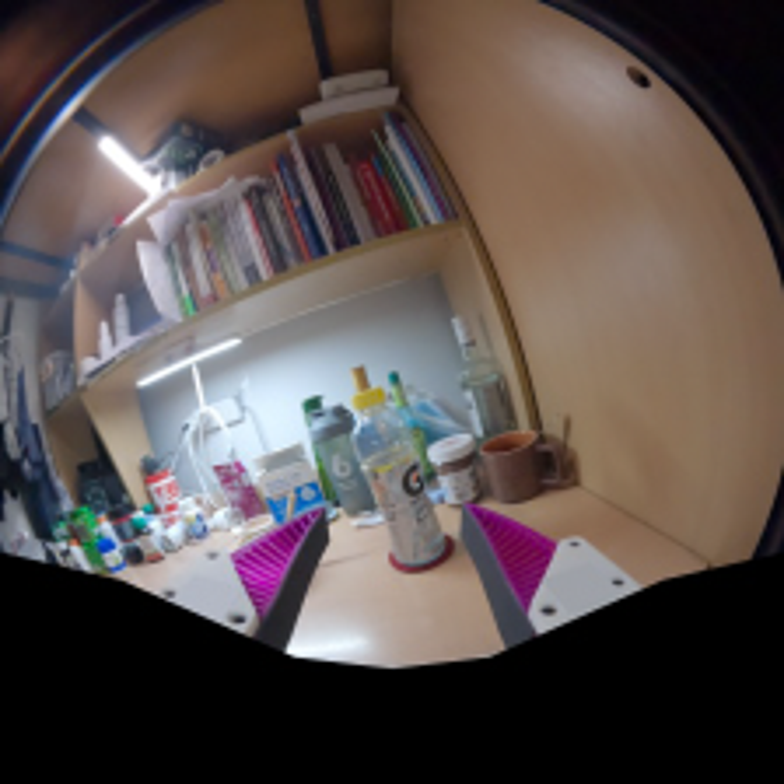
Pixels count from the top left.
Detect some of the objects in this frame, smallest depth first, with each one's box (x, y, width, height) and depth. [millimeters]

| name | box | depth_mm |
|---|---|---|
| clear Gatorade bottle | [354, 368, 98, 202] | 343 |
| brown mug | [480, 430, 84, 74] | 429 |
| book | [287, 130, 49, 126] | 478 |
| book | [388, 112, 70, 108] | 481 |
| book | [276, 154, 50, 105] | 485 |
| book | [385, 122, 56, 102] | 493 |
| book | [304, 150, 50, 102] | 499 |
| book | [192, 217, 39, 84] | 501 |
| book | [186, 214, 31, 94] | 501 |
| book | [322, 144, 52, 98] | 503 |
| book | [262, 178, 39, 92] | 524 |
| book | [371, 133, 53, 95] | 526 |
| book | [357, 161, 42, 73] | 529 |
| book | [371, 154, 39, 77] | 535 |
| clear glass bottle | [452, 318, 66, 126] | 563 |
| gray shaker bottle | [312, 406, 62, 108] | 583 |

